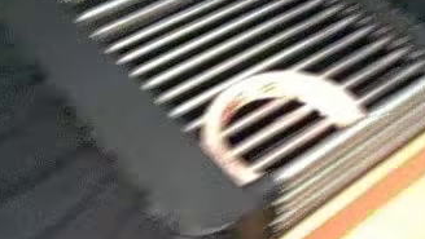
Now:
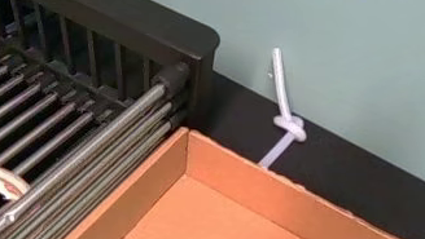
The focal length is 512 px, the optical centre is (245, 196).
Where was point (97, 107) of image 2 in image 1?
[414, 44]
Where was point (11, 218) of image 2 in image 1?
[380, 117]
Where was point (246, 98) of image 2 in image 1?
out of view
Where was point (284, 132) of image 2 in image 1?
out of view
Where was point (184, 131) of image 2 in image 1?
out of view
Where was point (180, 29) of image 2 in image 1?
out of view
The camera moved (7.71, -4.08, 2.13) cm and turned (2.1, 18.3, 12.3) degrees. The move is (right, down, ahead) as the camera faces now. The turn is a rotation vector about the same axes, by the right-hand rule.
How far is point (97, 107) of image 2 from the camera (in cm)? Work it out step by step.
Match in image 1: (414, 44)
Lens distortion: small
Corrected for the turn = (414, 44) rotated by (-2.1, -18.3, -12.3) degrees = (213, 56)
Shift in x = 213 - 97 = 116 px
Pixels from centre = 213 - 245 = -32 px
Depth = (focal length * move right - pixels from centre * move ahead) / shift = (512 * 7.71 - (-32) * 2.13) / 116 = (3947.52 - (-68.16)) / 116 = 4015.68 / 116 = 34.6 cm
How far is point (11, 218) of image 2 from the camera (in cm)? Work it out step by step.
Match in image 1: (380, 117)
Lens distortion: small
Corrected for the turn = (380, 117) rotated by (-2.1, -18.3, -12.3) degrees = (197, 129)
Shift in x = 197 - 11 = 186 px
Pixels from centre = 197 - 245 = -48 px
Depth = (focal length * move right - pixels from centre * move ahead) / shift = (512 * 7.71 - (-48) * 2.13) / 186 = (3947.52 - (-102.24)) / 186 = 4049.76 / 186 = 21.8 cm
